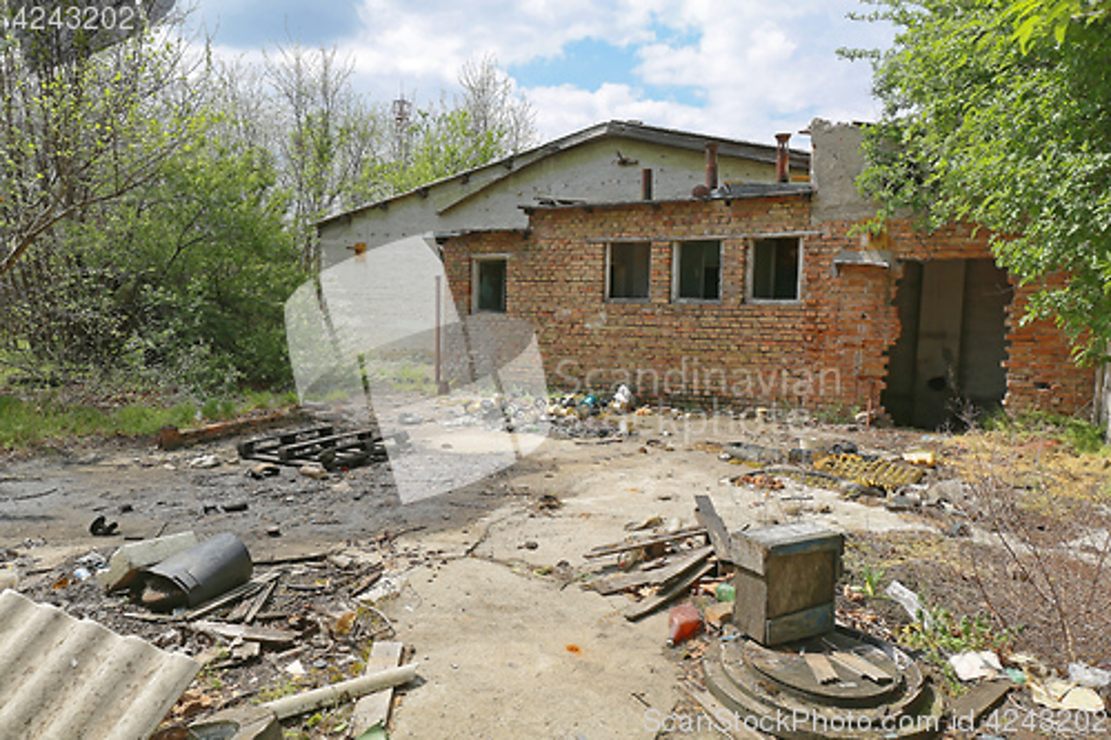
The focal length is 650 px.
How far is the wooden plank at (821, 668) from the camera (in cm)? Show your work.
Endpoints: (812, 653), (830, 683)
Real size ≈ 15.7 cm
Size in the image = √((830 - 812)² + (683 - 653)²) = 35 px
Distance = focal length · real size / size in the image = 650 · 15.7 / 35 = 291.6 cm
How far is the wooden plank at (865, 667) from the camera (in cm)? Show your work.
Endpoints: (832, 651), (891, 682)
Real size ≈ 30.1 cm
Size in the image = √((891 - 832)² + (682 - 651)²) = 67 px
Distance = focal length · real size / size in the image = 650 · 30.1 / 67 = 292.0 cm
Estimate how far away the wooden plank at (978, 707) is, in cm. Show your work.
Endpoints: (955, 728), (1008, 679)
Real size ≈ 32.2 cm
Size in the image = √((1008 - 955)² + (728 - 679)²) = 72 px
Distance = focal length · real size / size in the image = 650 · 32.2 / 72 = 290.7 cm
